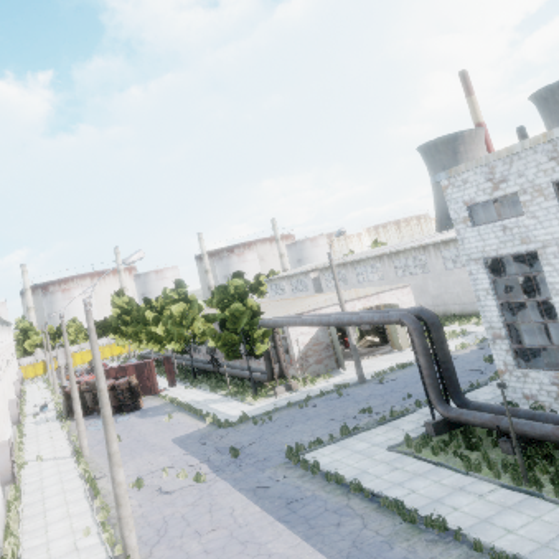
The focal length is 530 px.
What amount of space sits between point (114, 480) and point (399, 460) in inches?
448

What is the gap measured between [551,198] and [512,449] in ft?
31.9

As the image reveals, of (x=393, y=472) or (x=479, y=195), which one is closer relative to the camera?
(x=393, y=472)

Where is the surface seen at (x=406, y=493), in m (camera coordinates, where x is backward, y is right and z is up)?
(-20.30, 4.19, -7.16)

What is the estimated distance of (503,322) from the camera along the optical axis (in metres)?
26.4

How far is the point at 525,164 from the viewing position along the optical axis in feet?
75.3

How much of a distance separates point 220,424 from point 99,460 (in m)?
7.44

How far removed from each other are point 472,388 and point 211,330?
1741 cm

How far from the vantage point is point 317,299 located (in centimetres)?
4678

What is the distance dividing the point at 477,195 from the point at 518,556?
49.8 feet

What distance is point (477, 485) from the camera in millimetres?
19897

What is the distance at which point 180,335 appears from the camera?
51794 millimetres

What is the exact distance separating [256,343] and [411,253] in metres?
28.6

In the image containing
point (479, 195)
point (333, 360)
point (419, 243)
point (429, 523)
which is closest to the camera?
point (429, 523)

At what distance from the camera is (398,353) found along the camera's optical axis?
45.9m

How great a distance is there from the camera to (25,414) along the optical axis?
54766 millimetres

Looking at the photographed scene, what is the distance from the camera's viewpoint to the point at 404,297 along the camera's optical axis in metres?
48.6

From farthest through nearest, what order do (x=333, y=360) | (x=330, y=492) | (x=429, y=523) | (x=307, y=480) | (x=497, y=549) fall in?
(x=333, y=360) → (x=307, y=480) → (x=330, y=492) → (x=429, y=523) → (x=497, y=549)

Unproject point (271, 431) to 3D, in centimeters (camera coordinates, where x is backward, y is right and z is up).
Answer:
(-3129, -69, -817)

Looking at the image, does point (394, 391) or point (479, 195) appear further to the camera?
point (394, 391)

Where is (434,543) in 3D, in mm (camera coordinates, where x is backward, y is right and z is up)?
(-16941, 4204, -7232)

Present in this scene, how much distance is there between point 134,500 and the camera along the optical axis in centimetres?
2462
